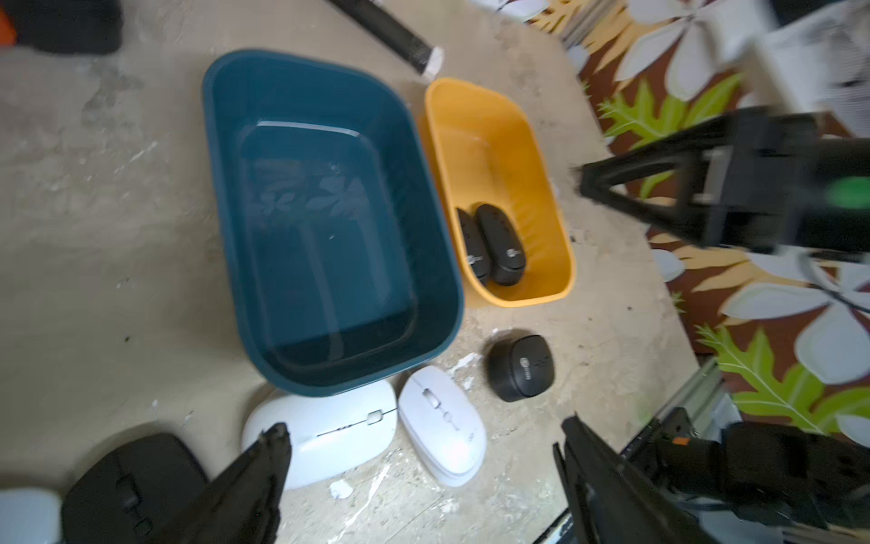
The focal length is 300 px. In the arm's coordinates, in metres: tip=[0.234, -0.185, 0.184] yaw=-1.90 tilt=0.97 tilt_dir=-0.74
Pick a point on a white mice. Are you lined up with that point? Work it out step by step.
White mice: pixel (325, 437)
Going straight down, the gripper lands at: (328, 418)
Error right in the picture ~ 0.000 m
Error up in the picture ~ -0.012 m
Picture right, in the arm's axes = (cos(yaw), sin(yaw)) = (cos(-1.90), sin(-1.90)) = (-0.323, -0.946)
Picture up, in the arm's axes = (-sin(yaw), cos(yaw)) = (0.946, -0.323)
Move = error right * picture right + error up * picture up = 0.000 * (-0.323, -0.946) + (-0.012) * (0.946, -0.323) = (-0.011, 0.004) m
New position = tip + move = (0.234, -0.185) + (-0.011, 0.004) = (0.223, -0.181) m
Length of the move = sqrt((-0.011)**2 + 0.004**2) = 0.012 m
Lined up (within 0.02 m)? 0.012 < 0.02, so yes
